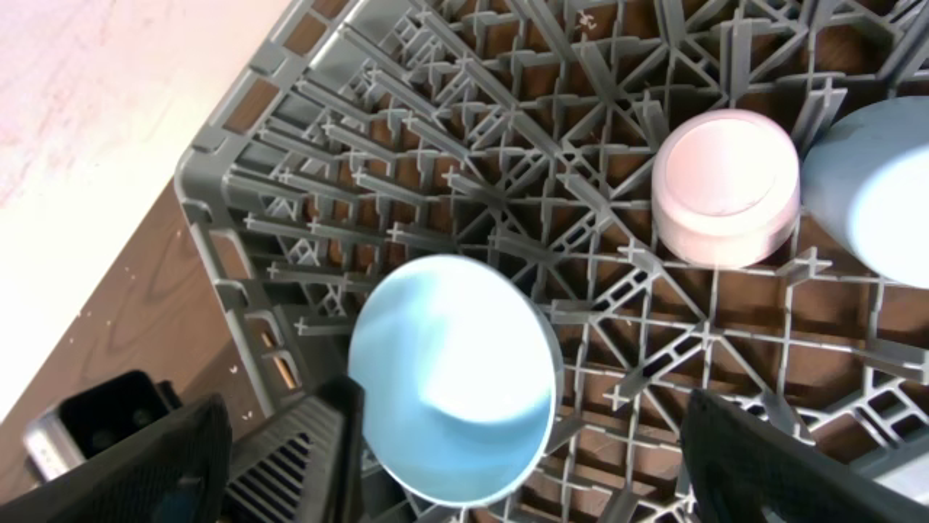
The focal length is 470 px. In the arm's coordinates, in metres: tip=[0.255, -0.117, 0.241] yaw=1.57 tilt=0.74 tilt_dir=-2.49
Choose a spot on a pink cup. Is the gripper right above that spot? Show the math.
Pink cup: pixel (727, 164)
Spot straight below the gripper: (641, 359)
Error right in the picture ≈ 0.053 m
Error up in the picture ≈ 0.090 m
Picture right, in the arm's axes = (cos(yaw), sin(yaw)) = (cos(1.57), sin(1.57)) = (0.001, 1.000)
Picture up, in the arm's axes = (-sin(yaw), cos(yaw)) = (-1.000, 0.001)
Move = error right × picture right + error up × picture up = 0.053 × (0.001, 1.000) + 0.090 × (-1.000, 0.001) = (-0.090, 0.053) m
Target = tip + move = (0.255, -0.117) + (-0.090, 0.053) = (0.165, -0.064) m
Distance to move = √((-0.090)² + 0.053²) = 0.104 m
Lined up (within 0.02 m)? 0.104 ≥ 0.02, so no
